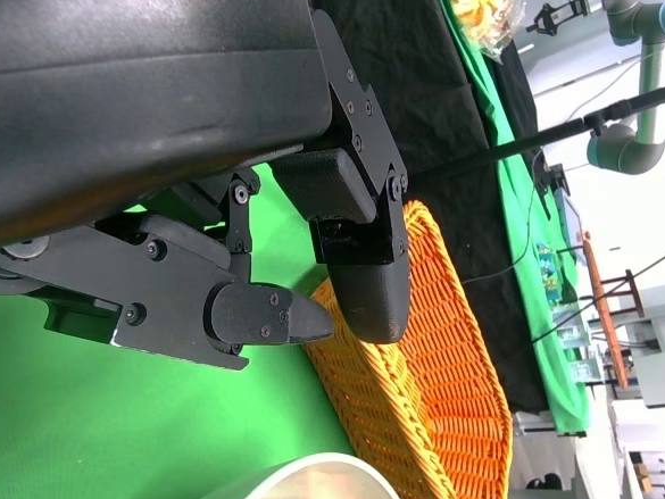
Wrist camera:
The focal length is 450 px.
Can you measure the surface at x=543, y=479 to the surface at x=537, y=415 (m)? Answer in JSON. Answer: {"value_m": 1.092}
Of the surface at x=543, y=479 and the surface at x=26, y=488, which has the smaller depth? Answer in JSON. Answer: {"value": "surface at x=26, y=488"}
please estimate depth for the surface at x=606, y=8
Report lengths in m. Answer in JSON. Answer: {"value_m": 1.099}
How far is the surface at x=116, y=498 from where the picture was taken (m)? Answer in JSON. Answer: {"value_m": 0.218}
